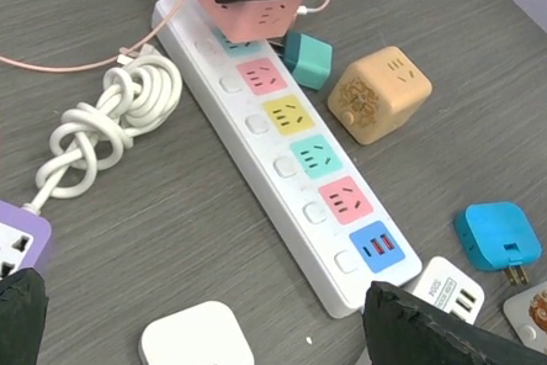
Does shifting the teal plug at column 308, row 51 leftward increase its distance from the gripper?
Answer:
No.
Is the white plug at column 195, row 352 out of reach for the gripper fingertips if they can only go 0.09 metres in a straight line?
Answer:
Yes.
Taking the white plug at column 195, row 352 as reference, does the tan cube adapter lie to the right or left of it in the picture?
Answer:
Right.
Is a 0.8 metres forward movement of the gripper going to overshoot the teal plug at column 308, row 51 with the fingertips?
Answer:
Yes.
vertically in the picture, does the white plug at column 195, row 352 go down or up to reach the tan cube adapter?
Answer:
Up.
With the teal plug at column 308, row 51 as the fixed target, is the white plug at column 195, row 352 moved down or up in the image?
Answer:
Up.
